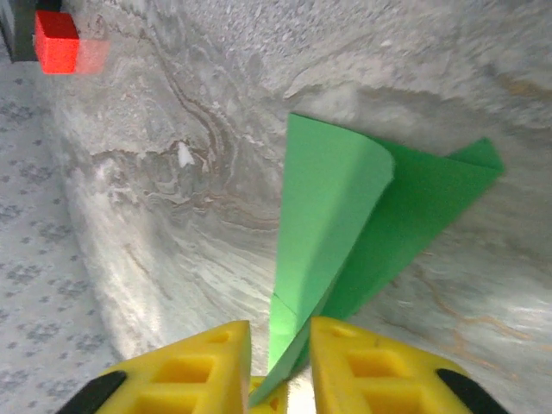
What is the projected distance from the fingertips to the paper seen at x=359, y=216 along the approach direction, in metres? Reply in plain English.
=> The remaining forward travel before the fingers are even with the paper seen at x=359, y=216 is 0.05 metres.
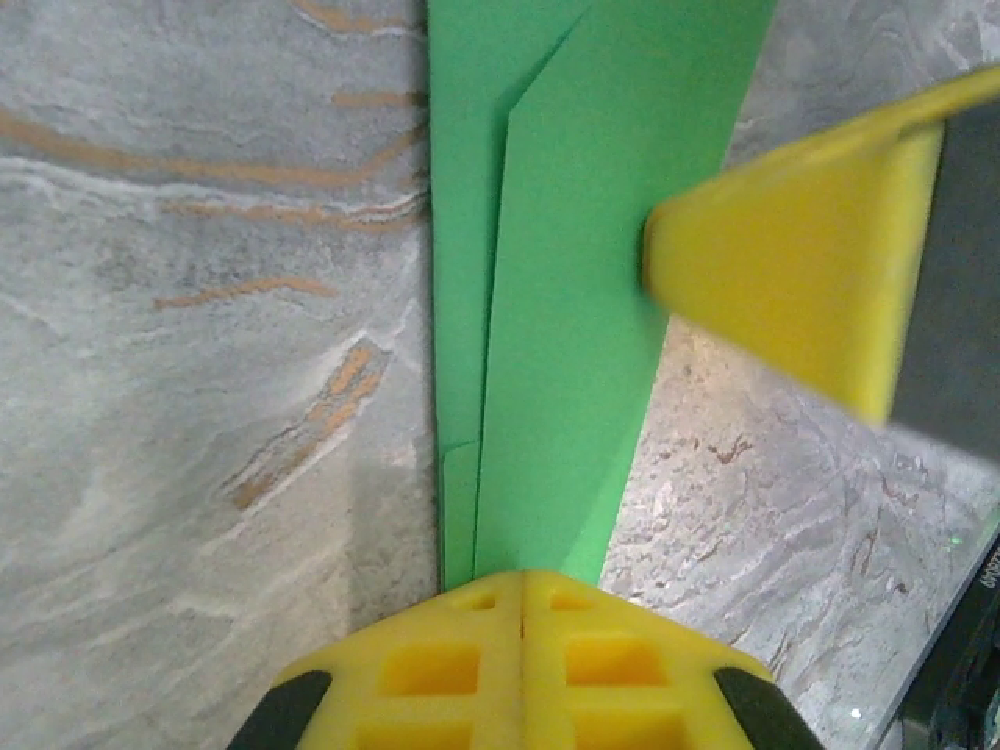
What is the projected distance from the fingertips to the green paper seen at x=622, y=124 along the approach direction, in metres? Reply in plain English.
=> The remaining forward travel before the fingers are even with the green paper seen at x=622, y=124 is 0.03 metres.
